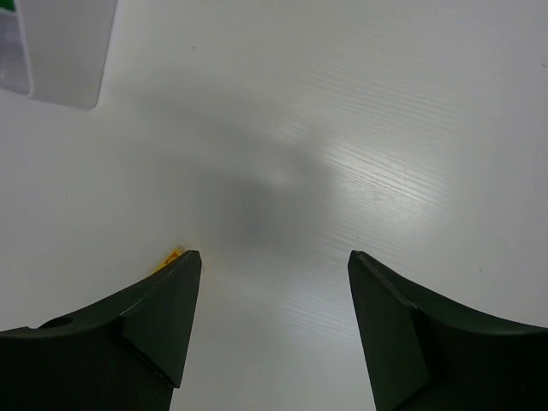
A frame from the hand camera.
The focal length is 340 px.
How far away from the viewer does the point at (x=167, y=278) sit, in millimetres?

Somewhere near 107 mm.

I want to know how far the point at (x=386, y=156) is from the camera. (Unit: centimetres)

Roughly 28.5 cm from the viewpoint.

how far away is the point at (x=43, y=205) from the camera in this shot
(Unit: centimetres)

I'd estimate 31.4 cm.

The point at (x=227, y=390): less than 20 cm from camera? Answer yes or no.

No

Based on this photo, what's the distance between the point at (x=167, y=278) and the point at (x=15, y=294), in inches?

Roughly 12.8 in in a straight line.

